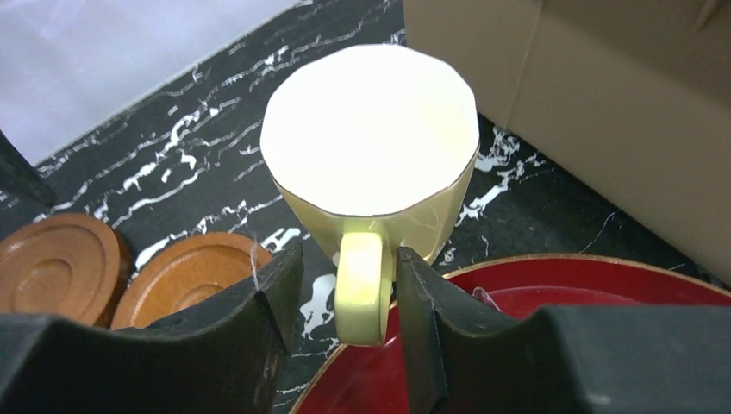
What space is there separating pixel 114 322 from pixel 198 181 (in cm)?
11.0

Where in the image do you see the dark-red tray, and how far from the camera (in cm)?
[603,285], 20.0 cm

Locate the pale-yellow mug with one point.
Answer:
[371,129]

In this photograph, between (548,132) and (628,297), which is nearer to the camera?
(628,297)

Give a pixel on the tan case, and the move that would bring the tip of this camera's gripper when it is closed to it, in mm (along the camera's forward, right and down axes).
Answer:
(603, 103), offset (32, 124, -70)

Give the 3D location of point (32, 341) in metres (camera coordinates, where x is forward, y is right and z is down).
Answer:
(0.032, -0.029, 0.011)

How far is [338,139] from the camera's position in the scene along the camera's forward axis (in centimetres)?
14.2

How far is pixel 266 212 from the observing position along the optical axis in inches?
10.24

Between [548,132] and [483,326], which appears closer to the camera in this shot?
[483,326]

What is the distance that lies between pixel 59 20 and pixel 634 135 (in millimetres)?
418

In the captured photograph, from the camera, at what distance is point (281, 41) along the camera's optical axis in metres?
0.35

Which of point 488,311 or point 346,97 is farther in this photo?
point 346,97

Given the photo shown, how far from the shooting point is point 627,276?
0.19 meters

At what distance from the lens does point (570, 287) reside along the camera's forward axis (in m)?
0.21

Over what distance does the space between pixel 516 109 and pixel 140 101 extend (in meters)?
0.32

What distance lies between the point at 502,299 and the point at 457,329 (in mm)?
162

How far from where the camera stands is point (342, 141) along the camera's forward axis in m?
0.14

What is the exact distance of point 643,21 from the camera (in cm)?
14.3

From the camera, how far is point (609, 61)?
0.17 m

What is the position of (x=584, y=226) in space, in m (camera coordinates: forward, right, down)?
(0.228, 0.134, 0.010)
